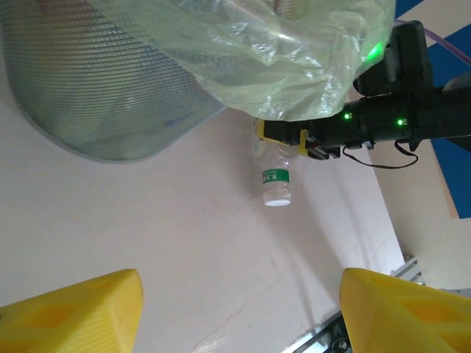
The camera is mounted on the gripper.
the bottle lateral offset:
5.3 cm right
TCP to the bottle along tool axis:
33.4 cm
